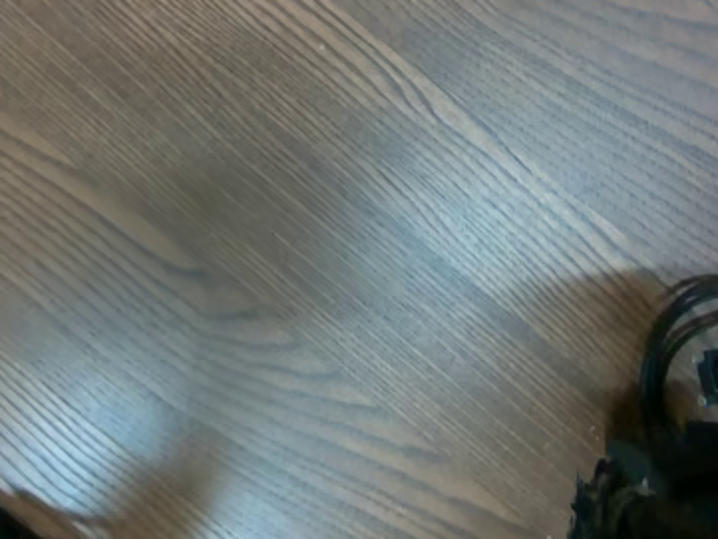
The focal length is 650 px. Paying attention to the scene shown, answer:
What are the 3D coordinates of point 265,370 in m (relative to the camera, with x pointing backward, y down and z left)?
(-0.380, 0.060, 0.056)

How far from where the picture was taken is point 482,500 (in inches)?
15.76

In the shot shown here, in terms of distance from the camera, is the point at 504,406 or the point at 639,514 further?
the point at 504,406

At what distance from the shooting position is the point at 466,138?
37.0 centimetres

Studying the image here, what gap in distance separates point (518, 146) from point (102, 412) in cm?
28.9

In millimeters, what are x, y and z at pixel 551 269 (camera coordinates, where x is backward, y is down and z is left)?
(-383, 0, -108)

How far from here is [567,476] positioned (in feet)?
1.317

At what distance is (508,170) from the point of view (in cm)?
37.4

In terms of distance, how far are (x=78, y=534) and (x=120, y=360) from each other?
11.8 cm

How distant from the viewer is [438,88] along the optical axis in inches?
14.38

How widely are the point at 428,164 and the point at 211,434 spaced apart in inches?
8.04

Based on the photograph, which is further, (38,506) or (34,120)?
(38,506)

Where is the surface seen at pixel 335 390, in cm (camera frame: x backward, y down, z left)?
(-38.5, 7.2, 1.5)

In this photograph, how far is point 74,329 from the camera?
0.369 meters

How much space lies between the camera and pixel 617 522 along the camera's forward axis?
0.307 ft

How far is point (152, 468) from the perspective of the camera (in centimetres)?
38.4

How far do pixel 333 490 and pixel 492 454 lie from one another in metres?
0.098

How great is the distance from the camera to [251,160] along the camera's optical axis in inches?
14.29

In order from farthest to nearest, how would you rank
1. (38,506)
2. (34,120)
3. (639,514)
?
(38,506), (34,120), (639,514)

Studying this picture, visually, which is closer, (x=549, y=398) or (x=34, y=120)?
(x=34, y=120)

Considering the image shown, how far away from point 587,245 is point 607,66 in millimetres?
98

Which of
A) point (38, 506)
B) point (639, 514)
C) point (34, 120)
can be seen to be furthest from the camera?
point (38, 506)

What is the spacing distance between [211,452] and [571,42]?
31.1cm
